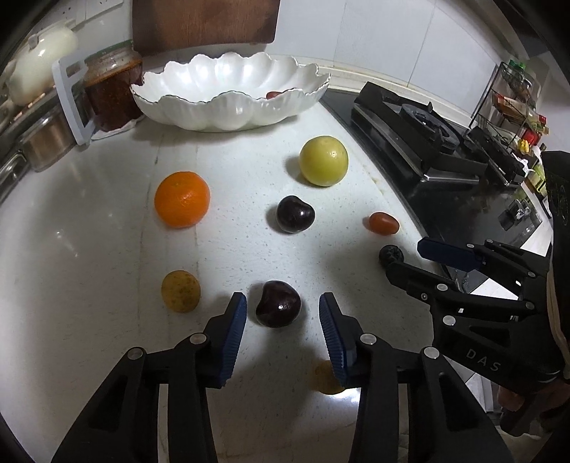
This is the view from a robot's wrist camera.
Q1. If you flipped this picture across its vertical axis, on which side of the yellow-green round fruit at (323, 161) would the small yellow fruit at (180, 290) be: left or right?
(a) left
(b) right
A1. (b)

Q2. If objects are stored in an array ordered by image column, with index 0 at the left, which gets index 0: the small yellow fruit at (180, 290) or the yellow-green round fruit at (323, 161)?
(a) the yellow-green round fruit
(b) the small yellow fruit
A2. (b)

